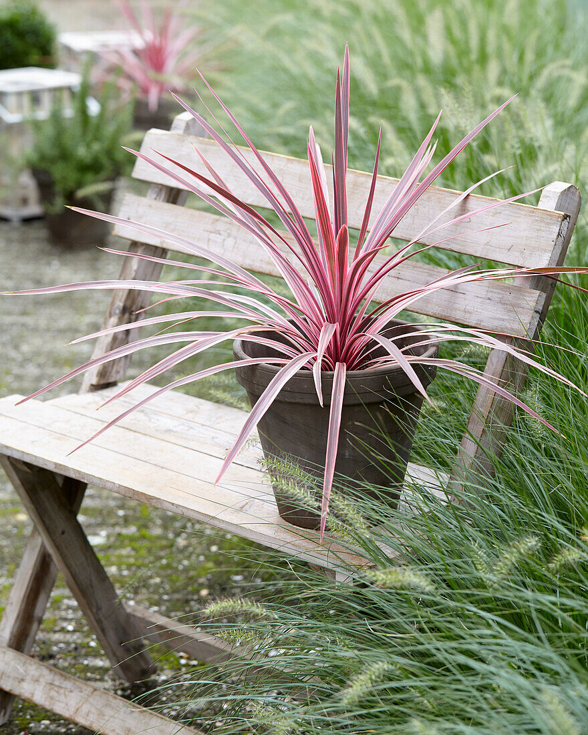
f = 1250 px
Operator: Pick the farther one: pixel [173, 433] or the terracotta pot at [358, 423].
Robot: Pixel [173, 433].
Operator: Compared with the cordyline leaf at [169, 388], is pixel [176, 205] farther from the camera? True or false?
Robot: True.
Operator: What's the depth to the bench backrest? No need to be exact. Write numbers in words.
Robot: Five feet.
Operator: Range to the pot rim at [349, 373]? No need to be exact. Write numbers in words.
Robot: Five feet.
